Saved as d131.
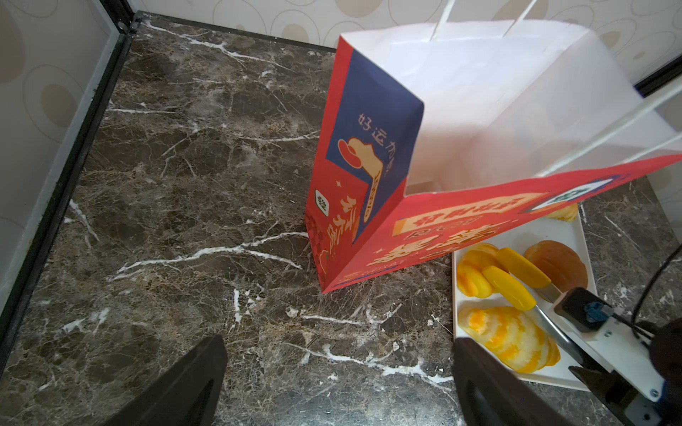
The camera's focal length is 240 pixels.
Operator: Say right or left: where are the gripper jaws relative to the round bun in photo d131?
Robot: left
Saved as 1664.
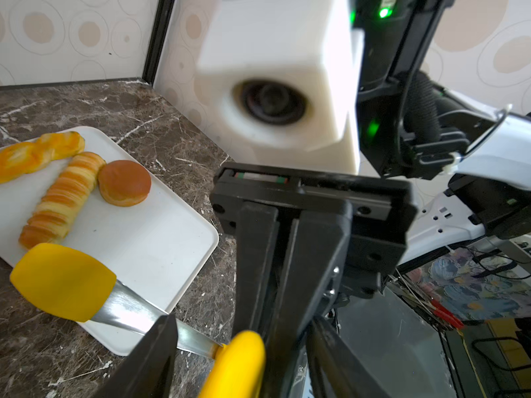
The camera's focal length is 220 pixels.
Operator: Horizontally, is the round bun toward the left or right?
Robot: left
